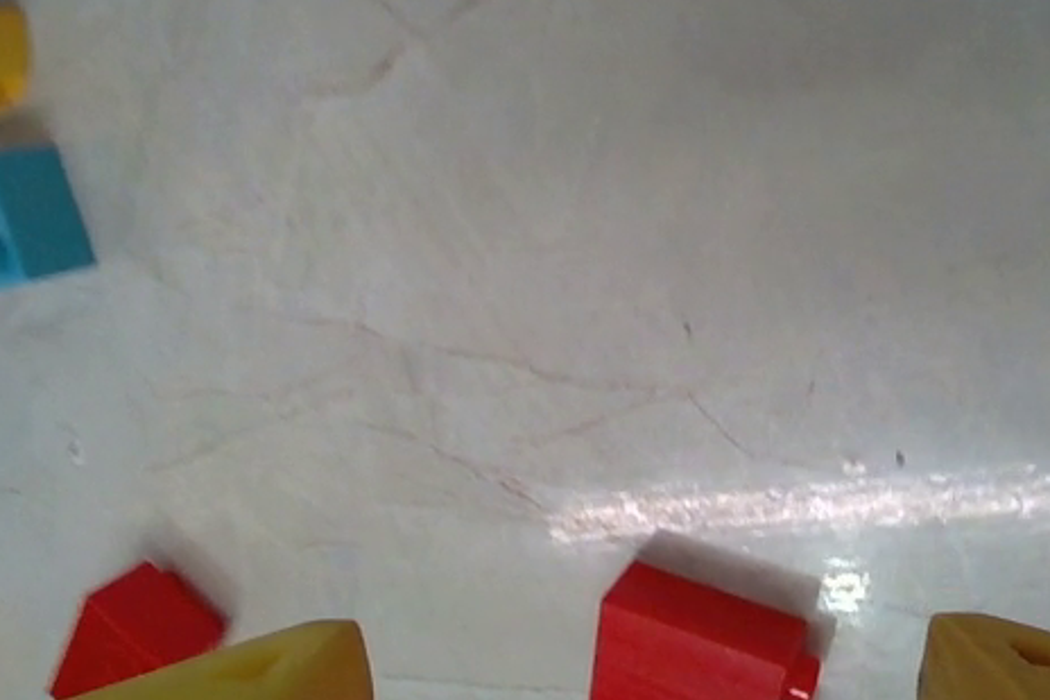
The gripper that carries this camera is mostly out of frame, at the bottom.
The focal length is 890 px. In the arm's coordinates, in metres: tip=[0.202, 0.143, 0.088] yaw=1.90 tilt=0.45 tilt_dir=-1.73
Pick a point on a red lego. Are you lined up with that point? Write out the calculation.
Red lego: at (707, 678)
Going straight down, the gripper lands at: (807, 422)
Offset right in the image ≈ -0.015 m
Offset up in the image ≈ -0.050 m
Image right, in the arm's axes = (cos(yaw), sin(yaw)) = (cos(1.90), sin(1.90)) = (-0.323, 0.946)
Image up, in the arm's axes = (-sin(yaw), cos(yaw)) = (-0.946, -0.323)
Move = offset right * image right + offset up * image up = -0.015 * (-0.323, 0.946) + (-0.050) * (-0.946, -0.323) = (0.052, 0.002) m
Target = tip + move = (0.202, 0.143) + (0.052, 0.002) = (0.254, 0.145) m
Distance to move = sqrt(0.052^2 + 0.002^2) = 0.052 m
Lined up (within 0.02 m)? 0.052 >= 0.02, so no
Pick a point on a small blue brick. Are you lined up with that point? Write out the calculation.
Small blue brick: at (1, 220)
Going straight down, the gripper lands at: (807, 422)
Offset right in the image ≈ -0.189 m
Offset up in the image ≈ 0.032 m
Image right, in the arm's axes = (cos(yaw), sin(yaw)) = (cos(1.90), sin(1.90)) = (-0.323, 0.946)
Image up, in the arm's axes = (-sin(yaw), cos(yaw)) = (-0.946, -0.323)
Move = offset right * image right + offset up * image up = -0.189 * (-0.323, 0.946) + 0.032 * (-0.946, -0.323) = (0.031, -0.189) m
Target = tip + move = (0.202, 0.143) + (0.031, -0.189) = (0.233, -0.046) m
Distance to move = sqrt(0.031^2 + (-0.189)^2) = 0.192 m
Lined up (within 0.02 m)? 0.192 >= 0.02, so no
